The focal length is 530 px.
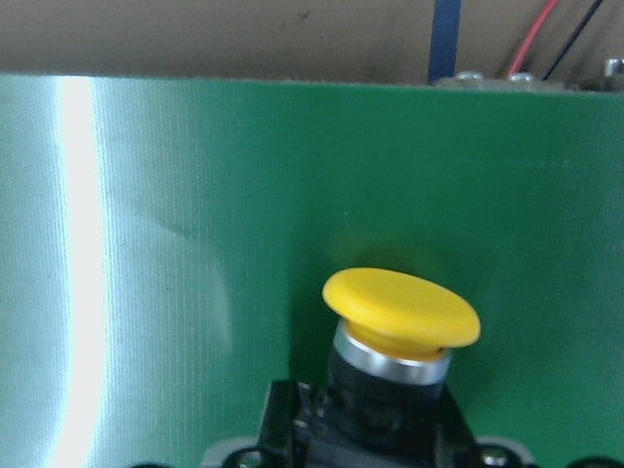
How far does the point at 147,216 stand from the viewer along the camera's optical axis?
15.2 centimetres

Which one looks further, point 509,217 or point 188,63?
point 188,63

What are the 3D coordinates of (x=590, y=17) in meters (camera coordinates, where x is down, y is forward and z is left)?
(-0.083, 0.199, -0.107)

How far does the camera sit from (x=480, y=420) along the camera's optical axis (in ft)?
0.526

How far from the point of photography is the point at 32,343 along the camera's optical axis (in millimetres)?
160

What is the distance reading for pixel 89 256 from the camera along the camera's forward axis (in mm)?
154

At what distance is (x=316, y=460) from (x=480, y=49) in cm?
16.2

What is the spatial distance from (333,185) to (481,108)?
0.045 metres

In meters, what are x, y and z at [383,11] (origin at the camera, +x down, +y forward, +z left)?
(-0.087, 0.205, -0.028)

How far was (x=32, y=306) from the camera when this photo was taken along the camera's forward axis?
158 mm

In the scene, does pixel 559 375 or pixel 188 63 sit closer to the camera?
pixel 559 375

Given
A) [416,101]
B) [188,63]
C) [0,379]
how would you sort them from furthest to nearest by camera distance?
[188,63] > [0,379] > [416,101]

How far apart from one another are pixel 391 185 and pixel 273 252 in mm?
39

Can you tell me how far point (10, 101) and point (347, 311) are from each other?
10.9cm

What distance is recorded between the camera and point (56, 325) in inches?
6.25

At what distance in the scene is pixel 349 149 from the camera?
14.5 centimetres

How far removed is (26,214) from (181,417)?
0.075m

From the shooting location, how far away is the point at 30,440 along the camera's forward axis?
165mm

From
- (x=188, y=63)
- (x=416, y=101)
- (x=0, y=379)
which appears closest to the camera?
(x=416, y=101)

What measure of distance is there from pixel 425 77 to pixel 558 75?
0.052 m

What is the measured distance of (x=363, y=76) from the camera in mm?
210

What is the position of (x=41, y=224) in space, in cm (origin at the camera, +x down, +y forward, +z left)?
(-0.3, 15.3, 7.8)
